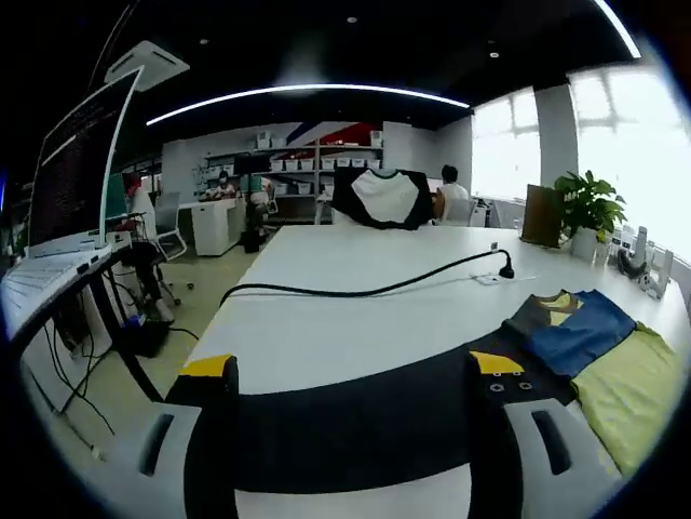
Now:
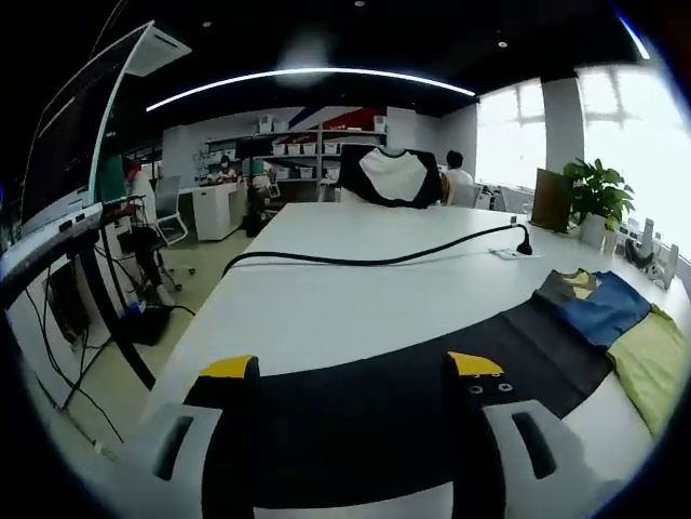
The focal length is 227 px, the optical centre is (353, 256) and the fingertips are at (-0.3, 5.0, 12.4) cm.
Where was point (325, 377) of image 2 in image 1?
[304, 396]
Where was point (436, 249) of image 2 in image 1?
[418, 278]
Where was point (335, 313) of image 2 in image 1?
[318, 342]
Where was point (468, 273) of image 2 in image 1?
[444, 302]
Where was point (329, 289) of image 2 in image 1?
[316, 319]
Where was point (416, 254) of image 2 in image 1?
[398, 284]
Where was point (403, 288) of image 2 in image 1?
[381, 318]
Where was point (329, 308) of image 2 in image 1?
[314, 338]
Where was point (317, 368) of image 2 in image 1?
[296, 389]
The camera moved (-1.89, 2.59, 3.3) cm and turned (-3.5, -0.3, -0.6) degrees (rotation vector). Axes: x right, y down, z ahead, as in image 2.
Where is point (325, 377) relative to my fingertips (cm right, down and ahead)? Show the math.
In image 1: (304, 396)
Lens distortion: too large to triangulate
Estimated depth ≈ 12.9 cm
Right of the camera ≈ -1.8 cm
Down from the camera ≈ 7.7 cm
Offset = (right, down, depth) - fingertips = (-1.8, 7.7, 12.9) - (-0.3, 5.0, 12.4) = (-1.5, 2.7, 0.5) cm
Between the fingers? no
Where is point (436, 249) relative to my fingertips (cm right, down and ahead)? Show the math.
In image 1: (418, 278)
Lens distortion: too large to triangulate
Estimated depth ≈ 31.7 cm
Right of the camera ≈ 12.2 cm
Down from the camera ≈ -1.0 cm
Offset = (right, down, depth) - fingertips = (12.2, -1.0, 31.7) - (-0.3, 5.0, 12.4) = (12.5, -6.0, 19.3) cm
Between the fingers? no
